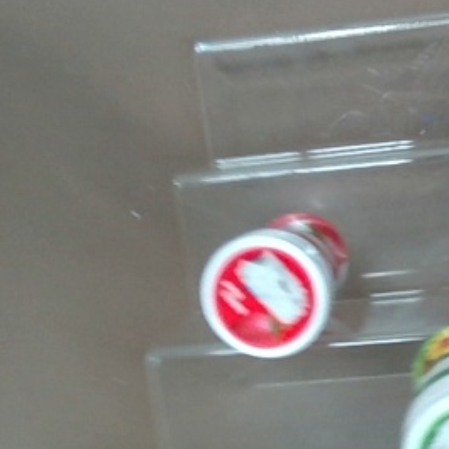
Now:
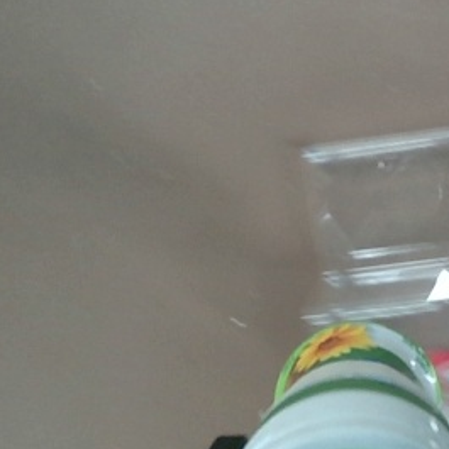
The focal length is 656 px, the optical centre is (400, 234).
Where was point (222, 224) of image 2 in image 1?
[121, 114]
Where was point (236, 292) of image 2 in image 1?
[133, 181]
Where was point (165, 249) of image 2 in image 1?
[67, 138]
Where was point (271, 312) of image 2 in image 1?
[166, 201]
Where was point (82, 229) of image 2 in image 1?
out of view
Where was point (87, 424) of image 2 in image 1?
out of view
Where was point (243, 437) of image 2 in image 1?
on the gripper
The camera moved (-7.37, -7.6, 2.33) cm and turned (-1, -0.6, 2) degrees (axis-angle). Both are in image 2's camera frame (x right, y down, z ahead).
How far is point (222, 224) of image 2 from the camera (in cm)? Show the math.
Match in image 1: (121, 114)
Lens distortion: small
With the camera's turn undone = (121, 114) rotated by (1, 0.6, -2) degrees = (124, 112)
Disparity in y = 112 - 224 = -112 px
Pixels from centre = 112 - 234 = -122 px
Depth = (focal length * move down - pixels from centre * move ahead) / disparity = (656 * (-7.6) - (-122) * 2.33) / (-112) = (-4985.6 - (-284.26)) / (-112) = -4701.34 / (-112) = 42.0 cm
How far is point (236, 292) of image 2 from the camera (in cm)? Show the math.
Match in image 1: (133, 181)
Lens distortion: small
With the camera's turn undone = (133, 181) rotated by (1, 0.6, -2) degrees = (139, 179)
Disparity in y = 179 - 292 = -113 px
Pixels from centre = 179 - 234 = -55 px
Depth = (focal length * move down - pixels from centre * move ahead) / disparity = (656 * (-7.6) - (-55) * 2.33) / (-113) = (-4985.6 - (-128.15)) / (-113) = -4857.45 / (-113) = 43.0 cm
